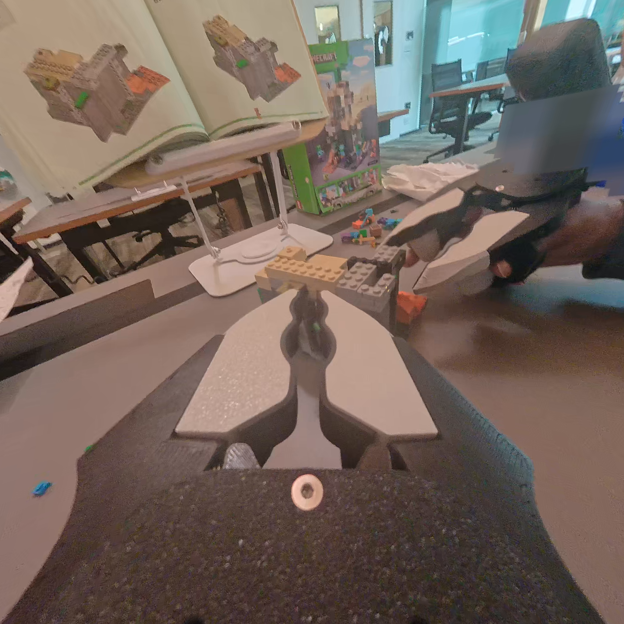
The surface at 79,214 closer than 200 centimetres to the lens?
Yes.

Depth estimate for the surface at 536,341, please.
That's 22.3 centimetres.

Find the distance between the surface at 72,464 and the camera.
It's roughly 20.9 centimetres from the lens.

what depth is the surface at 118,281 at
About 47.8 centimetres.

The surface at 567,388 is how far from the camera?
Approximately 18.8 centimetres.

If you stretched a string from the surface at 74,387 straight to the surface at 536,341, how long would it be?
~45.1 centimetres

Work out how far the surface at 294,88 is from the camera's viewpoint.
The surface at 294,88 sits about 36.9 centimetres away.

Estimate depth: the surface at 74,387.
Its depth is about 27.9 centimetres.

